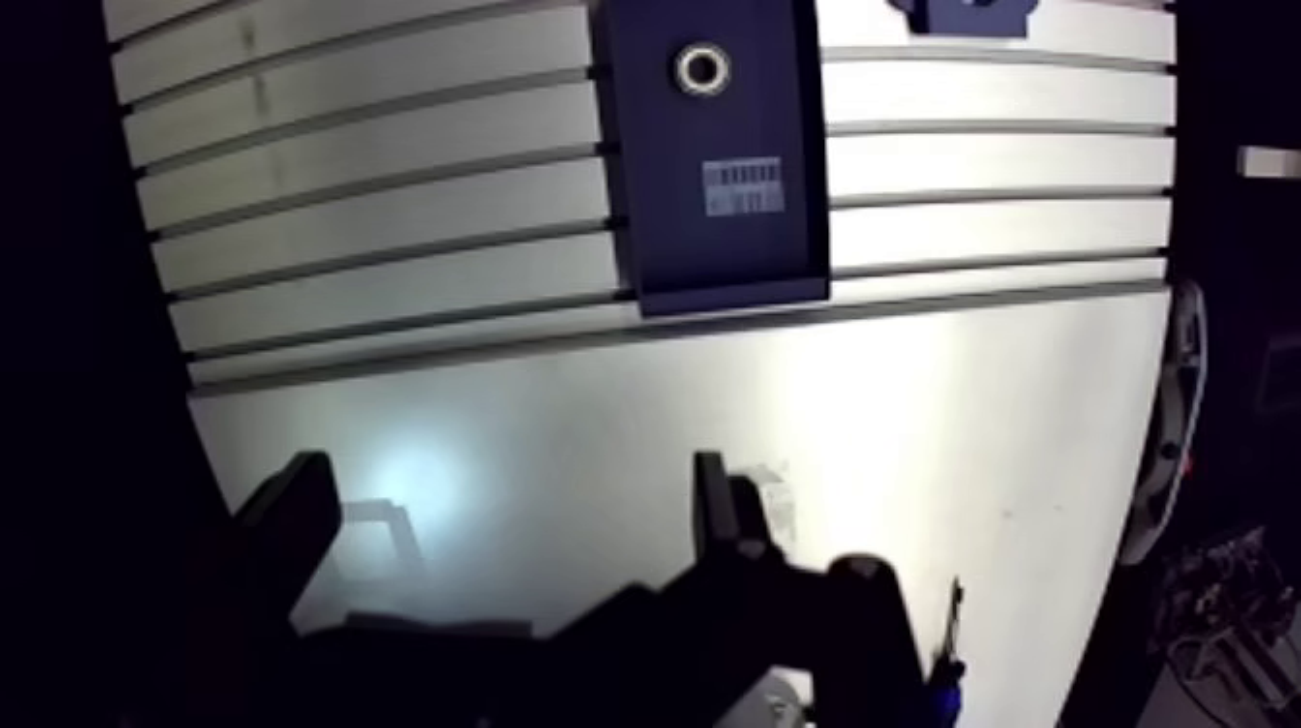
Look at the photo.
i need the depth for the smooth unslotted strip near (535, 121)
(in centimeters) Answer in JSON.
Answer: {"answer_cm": 44.7}
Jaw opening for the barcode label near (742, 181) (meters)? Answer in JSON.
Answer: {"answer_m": 0.049}
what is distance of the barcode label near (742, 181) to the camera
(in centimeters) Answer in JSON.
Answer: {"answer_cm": 46.0}
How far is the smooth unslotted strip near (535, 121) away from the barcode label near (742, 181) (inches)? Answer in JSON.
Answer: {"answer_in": 5.4}
